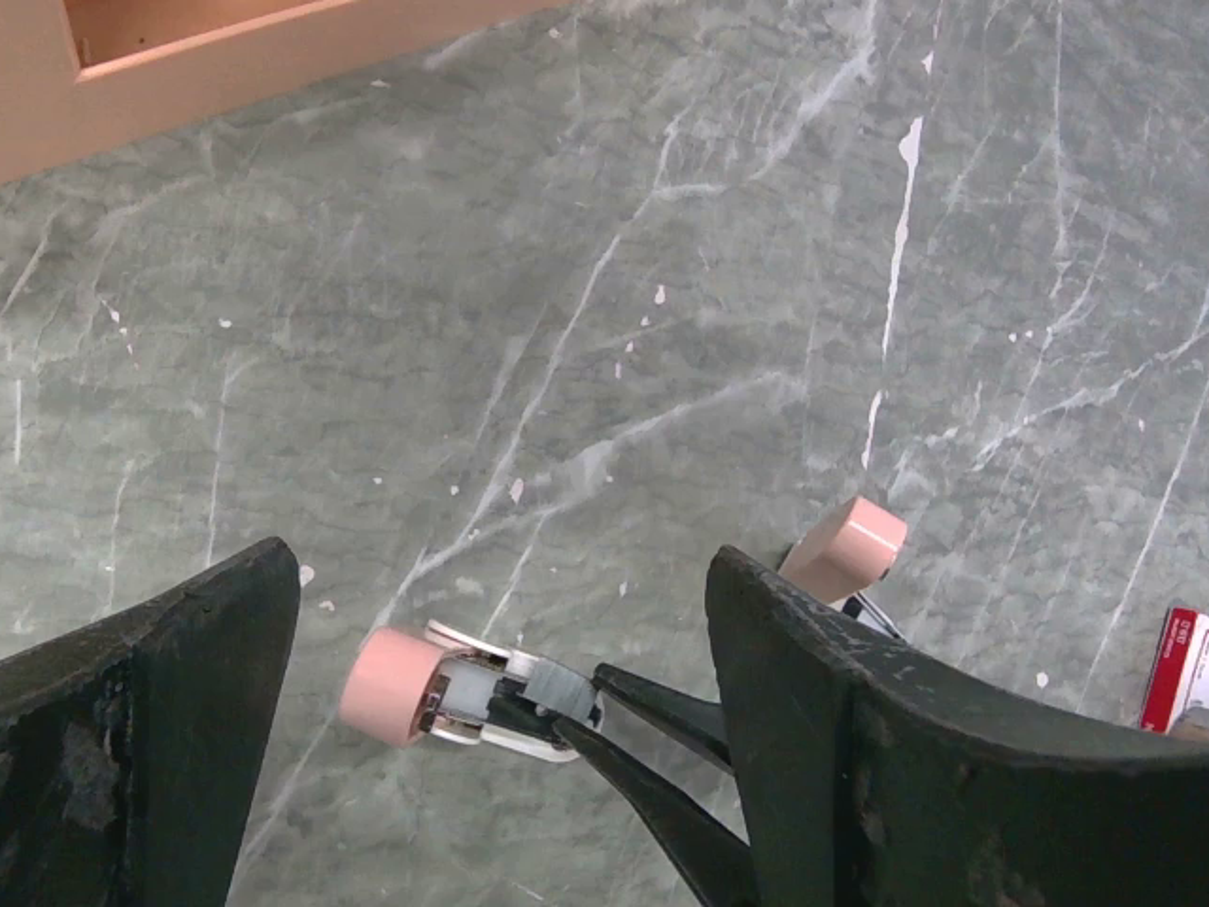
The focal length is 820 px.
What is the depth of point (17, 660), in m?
0.09
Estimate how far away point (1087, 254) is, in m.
0.36
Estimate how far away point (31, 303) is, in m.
0.20
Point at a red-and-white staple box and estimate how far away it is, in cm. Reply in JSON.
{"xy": [1189, 666], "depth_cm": 36.4}
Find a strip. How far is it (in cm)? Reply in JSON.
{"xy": [565, 684], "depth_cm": 23.7}
